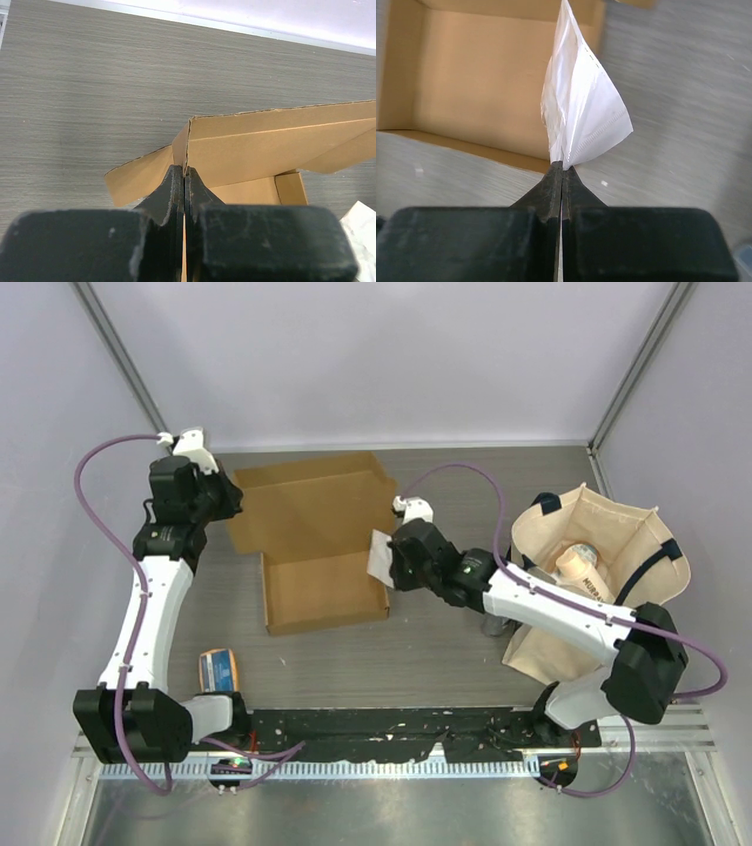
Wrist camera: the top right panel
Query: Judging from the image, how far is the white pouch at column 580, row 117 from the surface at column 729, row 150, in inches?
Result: 9.0 inches
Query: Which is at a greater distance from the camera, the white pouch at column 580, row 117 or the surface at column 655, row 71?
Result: the surface at column 655, row 71
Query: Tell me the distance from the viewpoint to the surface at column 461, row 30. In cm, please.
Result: 32.8 centimeters
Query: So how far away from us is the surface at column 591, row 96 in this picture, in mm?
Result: 120 millimeters
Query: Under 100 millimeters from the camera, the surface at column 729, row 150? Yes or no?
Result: no
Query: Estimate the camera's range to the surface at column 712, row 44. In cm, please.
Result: 26.0 centimeters
